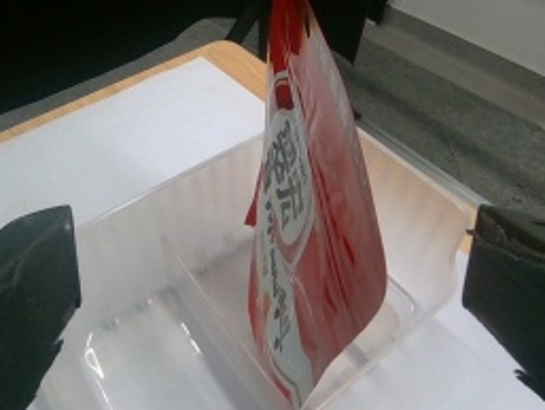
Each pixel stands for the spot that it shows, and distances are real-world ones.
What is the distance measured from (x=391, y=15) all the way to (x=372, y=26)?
0.080 metres

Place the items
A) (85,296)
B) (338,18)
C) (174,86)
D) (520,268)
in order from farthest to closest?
(338,18) → (174,86) → (85,296) → (520,268)

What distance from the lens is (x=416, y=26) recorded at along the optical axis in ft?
5.781

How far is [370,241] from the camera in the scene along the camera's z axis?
0.114 metres

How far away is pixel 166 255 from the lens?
0.296 m

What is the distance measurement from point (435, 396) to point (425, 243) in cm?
9.4

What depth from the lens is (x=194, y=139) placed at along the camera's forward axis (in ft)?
1.418

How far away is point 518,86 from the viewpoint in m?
1.600

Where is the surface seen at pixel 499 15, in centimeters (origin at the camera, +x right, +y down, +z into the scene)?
(72.3, -60.6, 153.3)

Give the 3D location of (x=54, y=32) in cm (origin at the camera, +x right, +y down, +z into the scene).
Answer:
(-56.0, -44.1, 113.1)

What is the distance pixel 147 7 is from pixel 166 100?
0.965 m

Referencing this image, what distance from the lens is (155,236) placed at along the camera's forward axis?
11.34 inches

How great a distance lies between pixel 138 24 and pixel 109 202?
1.085 m

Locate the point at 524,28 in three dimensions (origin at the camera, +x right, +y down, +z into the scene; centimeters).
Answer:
(78.4, -55.1, 150.0)

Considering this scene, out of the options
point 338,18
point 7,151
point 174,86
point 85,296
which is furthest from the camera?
point 338,18

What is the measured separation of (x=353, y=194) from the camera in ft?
0.388

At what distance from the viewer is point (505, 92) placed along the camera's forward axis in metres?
1.590

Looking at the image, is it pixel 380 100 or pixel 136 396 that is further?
pixel 380 100

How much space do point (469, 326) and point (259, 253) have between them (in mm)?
167

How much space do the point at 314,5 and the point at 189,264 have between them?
125.7cm

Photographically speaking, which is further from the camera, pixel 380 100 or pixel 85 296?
pixel 380 100

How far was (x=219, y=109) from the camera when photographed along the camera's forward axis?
46.0 centimetres

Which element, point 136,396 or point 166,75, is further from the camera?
point 166,75
